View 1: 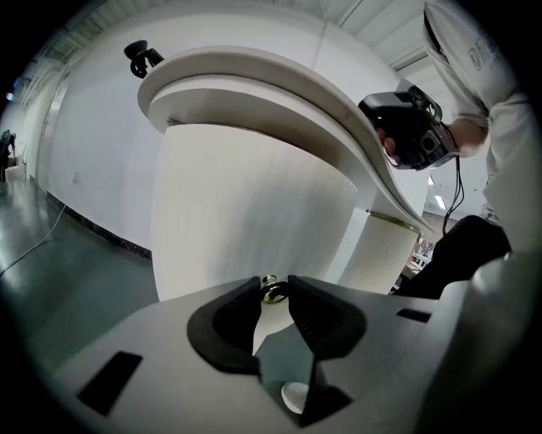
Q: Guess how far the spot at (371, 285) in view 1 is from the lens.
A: 498 millimeters
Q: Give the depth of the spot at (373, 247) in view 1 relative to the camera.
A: 541 millimeters
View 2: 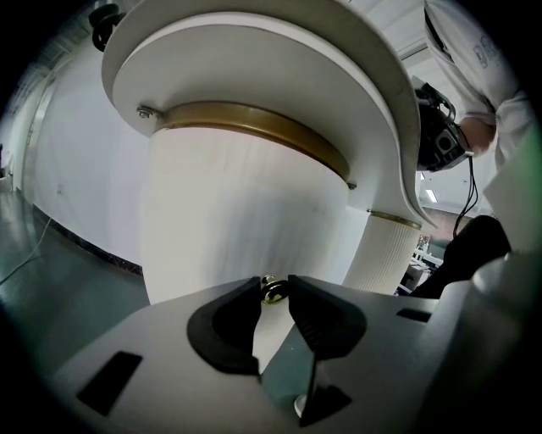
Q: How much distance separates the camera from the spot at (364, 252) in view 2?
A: 565 millimeters
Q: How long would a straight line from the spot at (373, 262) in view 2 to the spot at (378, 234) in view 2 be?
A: 140 millimeters
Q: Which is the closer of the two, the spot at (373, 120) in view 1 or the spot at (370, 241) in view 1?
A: the spot at (373, 120) in view 1
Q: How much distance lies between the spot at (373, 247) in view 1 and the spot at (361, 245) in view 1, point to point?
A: 68 millimeters
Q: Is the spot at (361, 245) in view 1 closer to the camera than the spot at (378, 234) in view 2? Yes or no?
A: no
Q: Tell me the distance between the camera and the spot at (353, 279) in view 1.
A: 583 millimeters
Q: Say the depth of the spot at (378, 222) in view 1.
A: 539 millimeters
